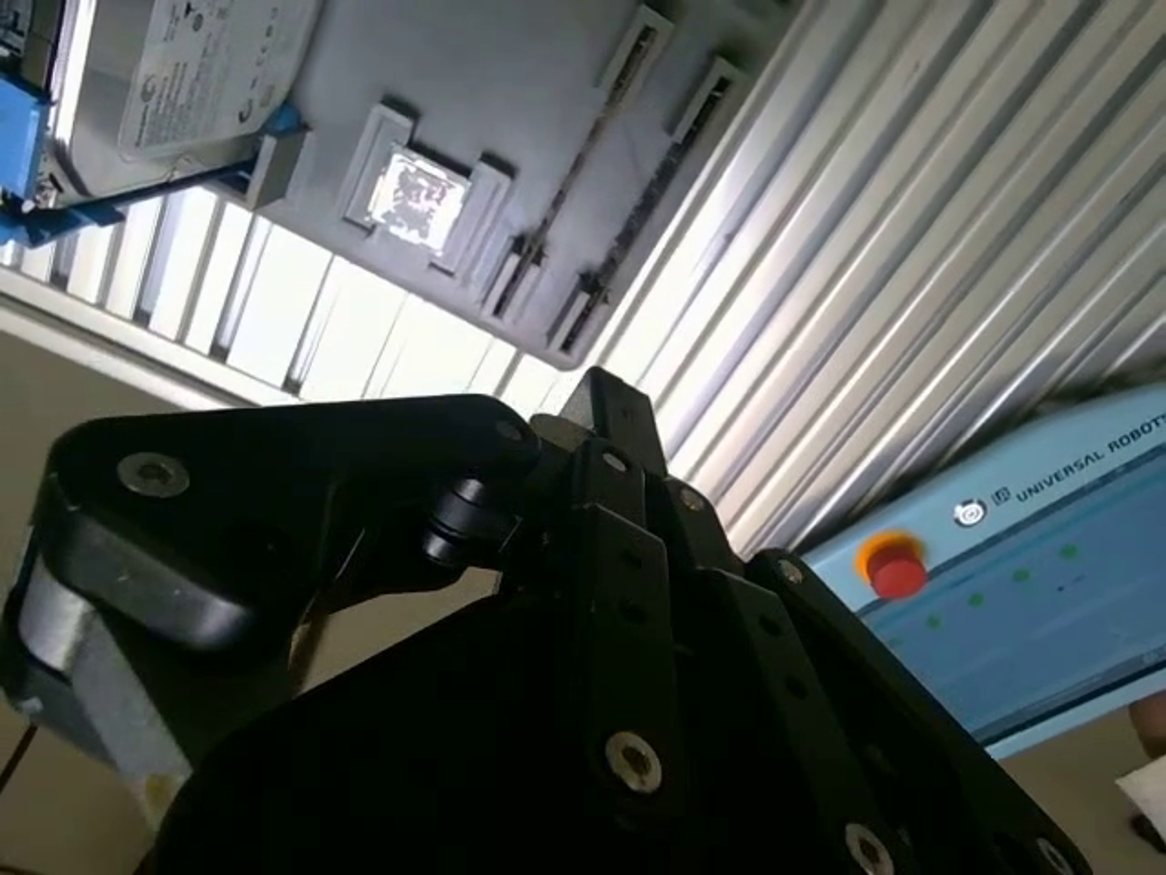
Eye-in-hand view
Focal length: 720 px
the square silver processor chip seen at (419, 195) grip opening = 0.04 metres.
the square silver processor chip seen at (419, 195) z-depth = 0.32 metres.
